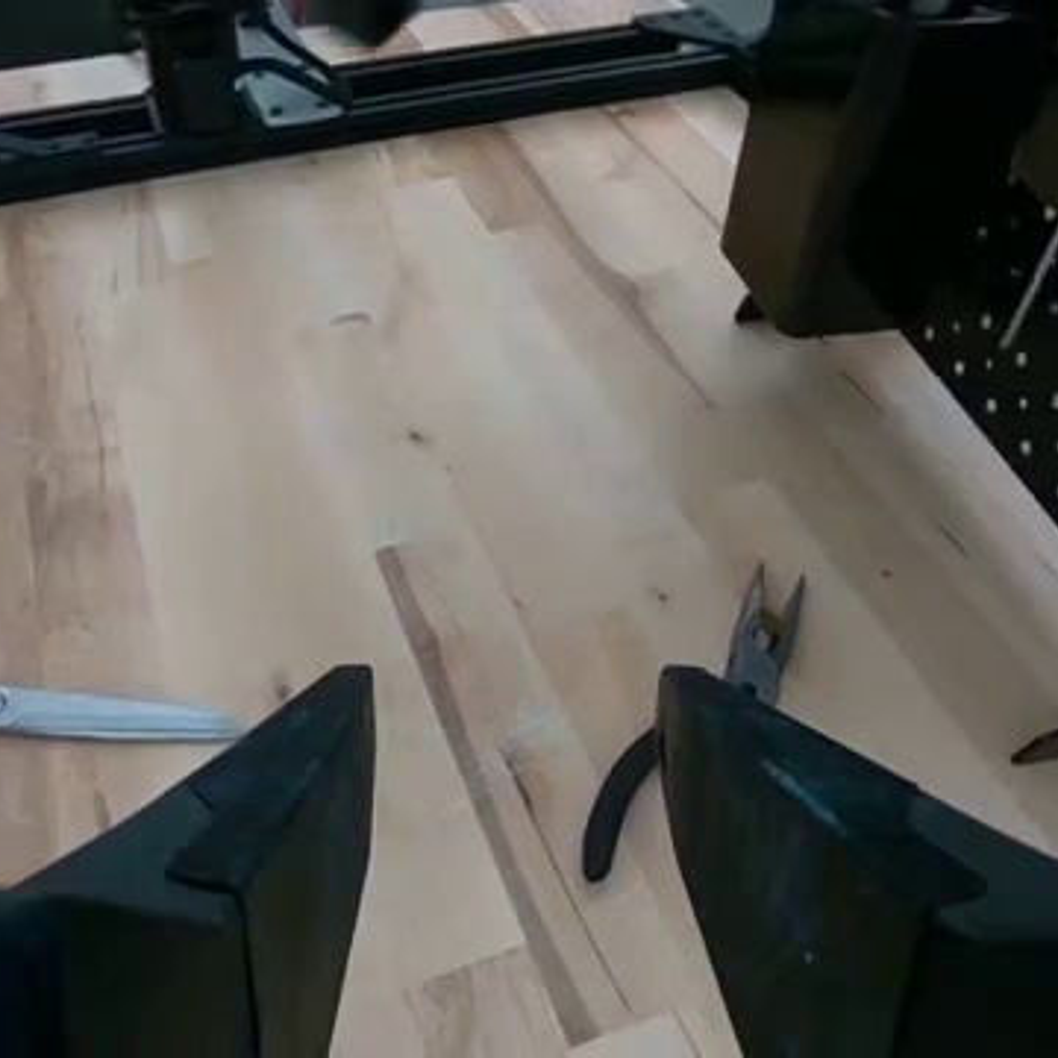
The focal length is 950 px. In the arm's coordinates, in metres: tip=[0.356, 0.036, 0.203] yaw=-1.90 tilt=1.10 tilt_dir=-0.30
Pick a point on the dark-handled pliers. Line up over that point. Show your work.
Dark-handled pliers: at (765, 630)
Where the gripper would land: below the image
Offset right in the image ~ 0.108 m
Offset up in the image ~ 0.160 m
Image right, in the arm's axes = (cos(yaw), sin(yaw)) = (cos(-1.90), sin(-1.90)) = (-0.323, -0.946)
Image up, in the arm's axes = (-sin(yaw), cos(yaw)) = (0.946, -0.323)
Move = offset right * image right + offset up * image up = 0.108 * (-0.323, -0.946) + 0.160 * (0.946, -0.323) = (0.116, -0.154) m
Goal = tip + move = (0.356, 0.036) + (0.116, -0.154) = (0.472, -0.118) m
Distance to move = sqrt(0.116**2 + (-0.154)**2) = 0.193 m
Lined up already (within 0.02 m)? 0.193 >= 0.02, so no
